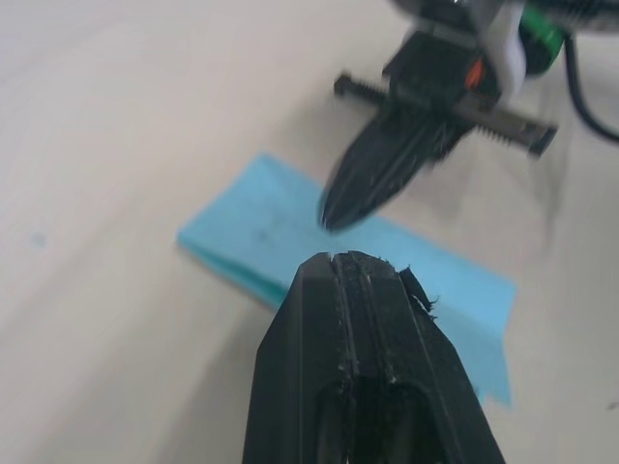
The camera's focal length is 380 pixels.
Operator: is the spot at (485, 321) nearer to camera compared to the spot at (543, 258)
(Y/N)
Robot: Y
Operator: So how far away from us is the spot at (529, 228) in this picture?
Robot: 19.9 cm
Operator: Of the two, the spot at (354, 429) and the spot at (333, 184), which one is farther back?
Robot: the spot at (333, 184)
Operator: Work out how far the spot at (194, 285) is from the spot at (543, 258).
Robot: 16.9 cm
